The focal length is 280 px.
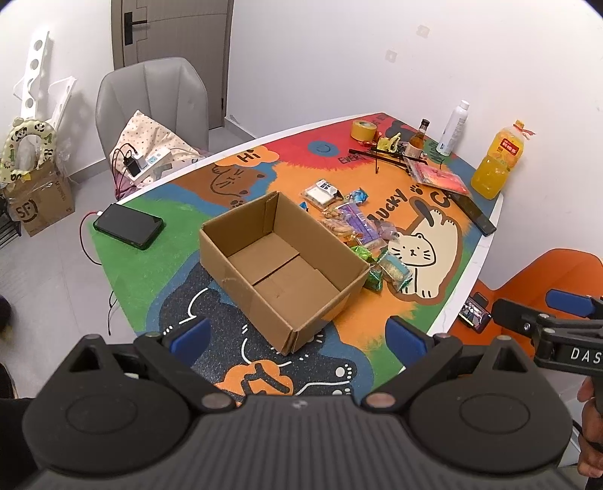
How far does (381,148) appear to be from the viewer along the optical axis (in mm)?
791

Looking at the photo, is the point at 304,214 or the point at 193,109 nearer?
the point at 304,214

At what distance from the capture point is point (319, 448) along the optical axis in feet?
0.148

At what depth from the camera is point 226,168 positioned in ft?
2.076

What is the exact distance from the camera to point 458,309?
476mm

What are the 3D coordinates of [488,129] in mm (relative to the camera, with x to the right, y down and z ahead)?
(711, -455, 796)

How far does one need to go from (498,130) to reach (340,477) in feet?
3.741

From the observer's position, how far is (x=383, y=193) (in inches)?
26.02

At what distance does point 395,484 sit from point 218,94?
7.760 feet

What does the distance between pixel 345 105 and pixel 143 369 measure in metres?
1.423

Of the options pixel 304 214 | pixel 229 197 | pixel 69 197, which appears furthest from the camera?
pixel 69 197

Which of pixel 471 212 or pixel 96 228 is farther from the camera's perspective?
pixel 471 212

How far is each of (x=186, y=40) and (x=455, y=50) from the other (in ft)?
5.427

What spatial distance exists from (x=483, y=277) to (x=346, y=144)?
82.5cm

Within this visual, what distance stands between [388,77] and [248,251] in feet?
3.393

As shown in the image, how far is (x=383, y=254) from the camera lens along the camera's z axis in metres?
0.523

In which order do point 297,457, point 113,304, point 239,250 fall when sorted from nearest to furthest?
point 297,457 < point 239,250 < point 113,304

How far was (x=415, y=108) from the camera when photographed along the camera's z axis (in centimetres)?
99.3

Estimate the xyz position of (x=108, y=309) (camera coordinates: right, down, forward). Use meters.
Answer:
(-0.872, 0.263, 1.054)

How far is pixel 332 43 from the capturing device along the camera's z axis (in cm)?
109.4

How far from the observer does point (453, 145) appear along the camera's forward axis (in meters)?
0.879

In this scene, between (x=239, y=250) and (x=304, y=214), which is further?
(x=239, y=250)

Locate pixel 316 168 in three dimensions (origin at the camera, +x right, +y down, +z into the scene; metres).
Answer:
(0.044, -0.210, 0.685)
